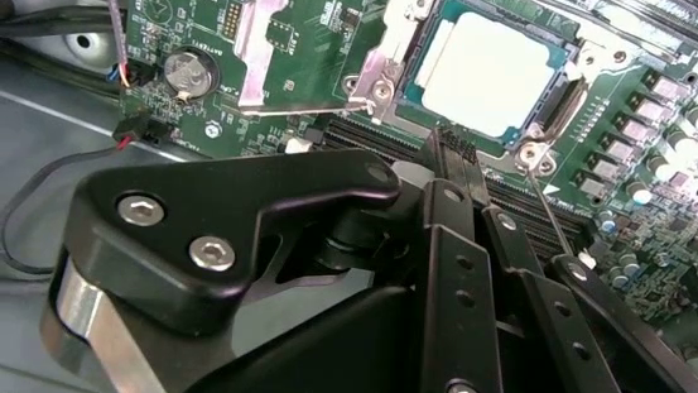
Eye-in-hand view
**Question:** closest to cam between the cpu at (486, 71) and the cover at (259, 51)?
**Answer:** the cover

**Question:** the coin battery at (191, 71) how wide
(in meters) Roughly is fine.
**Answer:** 0.02 meters

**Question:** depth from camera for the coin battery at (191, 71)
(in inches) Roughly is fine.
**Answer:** 8 inches

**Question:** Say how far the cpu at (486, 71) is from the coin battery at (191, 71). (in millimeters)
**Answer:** 123 millimeters

